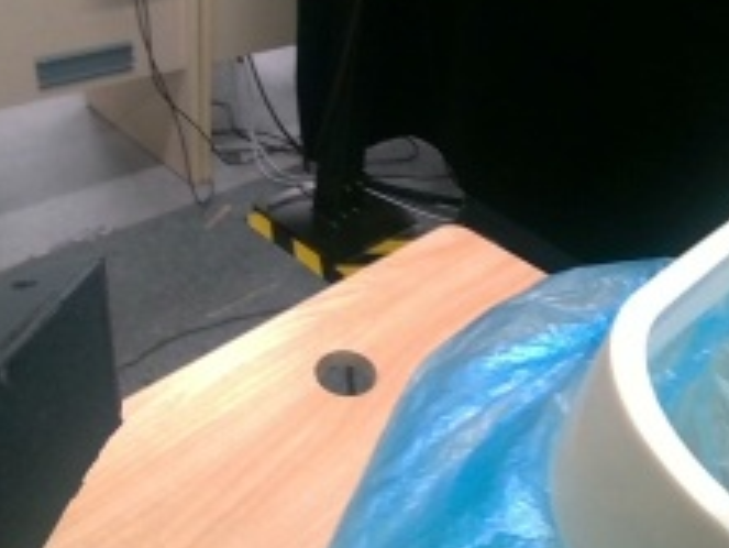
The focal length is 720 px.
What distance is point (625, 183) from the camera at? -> 140.4 centimetres
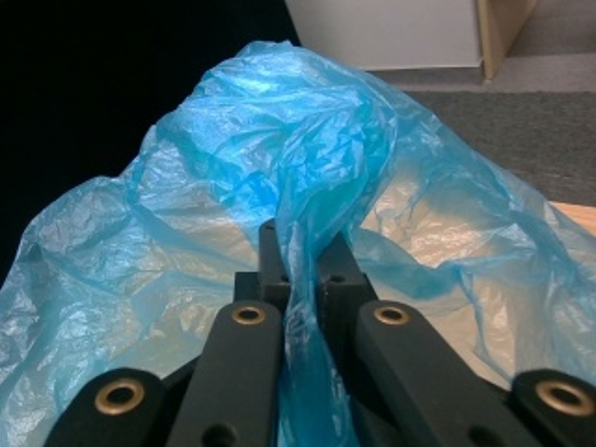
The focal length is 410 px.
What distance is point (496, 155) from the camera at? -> 132.4 centimetres
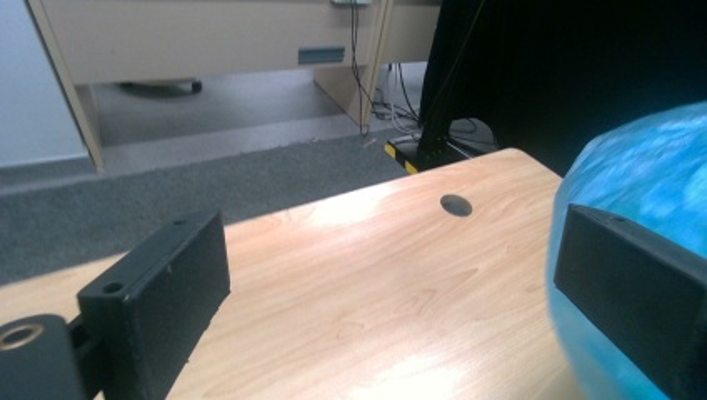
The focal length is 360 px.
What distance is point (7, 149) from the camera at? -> 113.5 centimetres
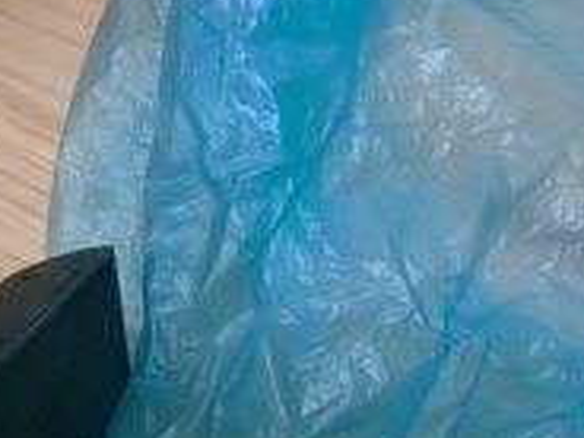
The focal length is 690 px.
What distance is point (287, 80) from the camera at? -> 12.1 centimetres
